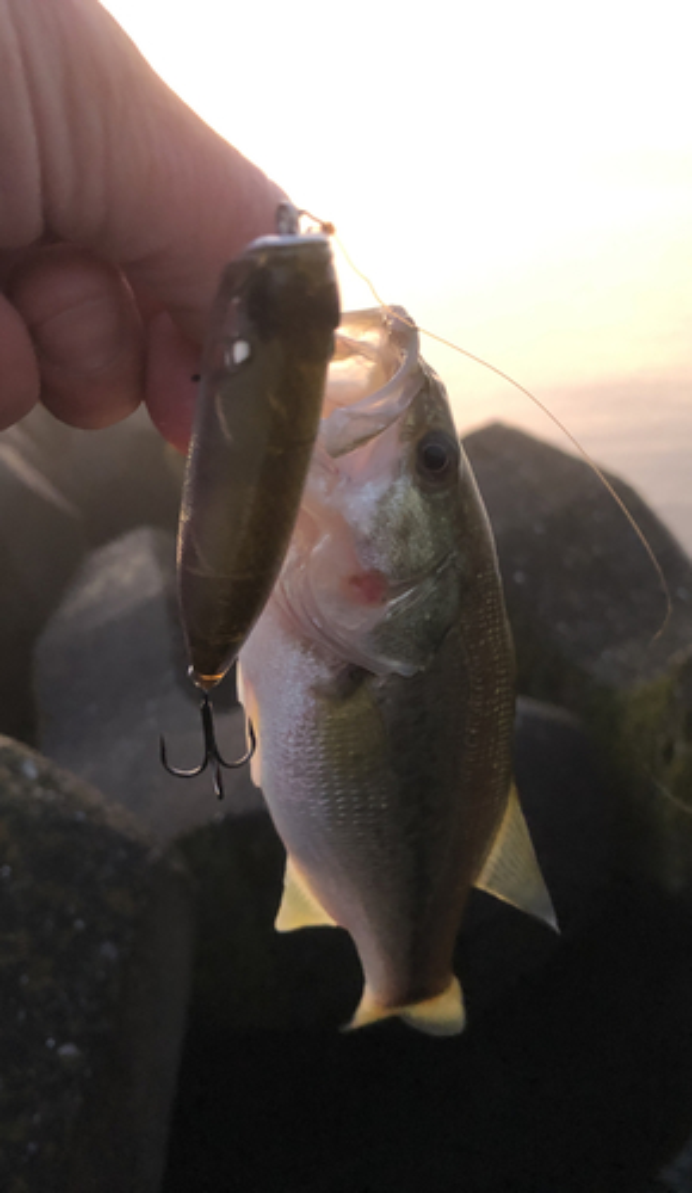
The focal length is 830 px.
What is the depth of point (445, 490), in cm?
16.9
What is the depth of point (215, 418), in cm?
10.2
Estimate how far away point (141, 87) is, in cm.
16.0
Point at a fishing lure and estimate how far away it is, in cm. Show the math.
Position in the image: (251, 447)
Edge pixels: (189, 776), (294, 208)
Size in the image = sqrt((294 - 189)**2 + (776 - 208)**2) = 578 px
Actual size ~ 7.1 cm
Distance from the camera = focal length * actual size / size in the image = 830 * 7.1 / 578 = 10.2 cm
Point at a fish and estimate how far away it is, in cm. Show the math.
Position in the image: (390, 688)
Edge pixels: (375, 308), (411, 1024)
Size in the image = sqrt((411 - 375)**2 + (1024 - 308)**2) = 717 px
Actual size ~ 15.5 cm
Distance from the camera = focal length * actual size / size in the image = 830 * 15.5 / 717 = 17.9 cm
